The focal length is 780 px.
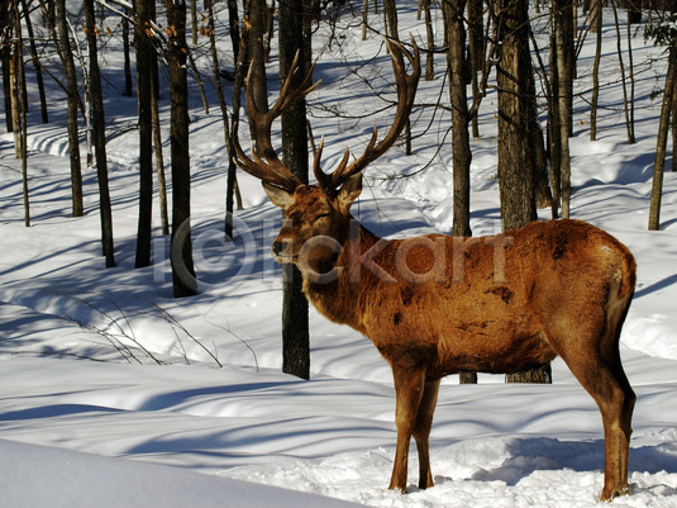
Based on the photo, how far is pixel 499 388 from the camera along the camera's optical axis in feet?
22.8

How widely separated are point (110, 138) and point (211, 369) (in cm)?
2753

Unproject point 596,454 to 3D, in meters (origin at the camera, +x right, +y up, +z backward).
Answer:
(1.44, -1.12, -4.40)

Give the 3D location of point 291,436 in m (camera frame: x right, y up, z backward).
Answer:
(-0.31, -1.21, -5.22)

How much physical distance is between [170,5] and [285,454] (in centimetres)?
1177

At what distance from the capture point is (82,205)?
24.6 meters

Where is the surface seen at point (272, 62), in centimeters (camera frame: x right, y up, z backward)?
(-351, 1019, -4178)

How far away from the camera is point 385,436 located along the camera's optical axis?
17.0 ft

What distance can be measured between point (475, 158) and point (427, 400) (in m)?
21.8

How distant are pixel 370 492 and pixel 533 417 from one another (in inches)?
88.1

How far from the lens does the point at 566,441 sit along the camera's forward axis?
455 cm

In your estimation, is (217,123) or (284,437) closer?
(284,437)

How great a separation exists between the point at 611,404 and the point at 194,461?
7.58 feet

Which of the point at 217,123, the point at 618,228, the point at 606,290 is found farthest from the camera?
the point at 217,123

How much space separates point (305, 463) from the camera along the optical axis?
4.39m

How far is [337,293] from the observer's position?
439cm

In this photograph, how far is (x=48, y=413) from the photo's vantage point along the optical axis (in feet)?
20.0

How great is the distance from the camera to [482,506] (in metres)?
3.66

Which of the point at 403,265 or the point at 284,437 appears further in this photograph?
the point at 284,437

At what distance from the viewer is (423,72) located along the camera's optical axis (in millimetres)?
39727

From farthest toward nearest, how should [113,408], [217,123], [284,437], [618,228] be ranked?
[217,123] > [618,228] > [113,408] > [284,437]

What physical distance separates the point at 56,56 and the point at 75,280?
31075 mm
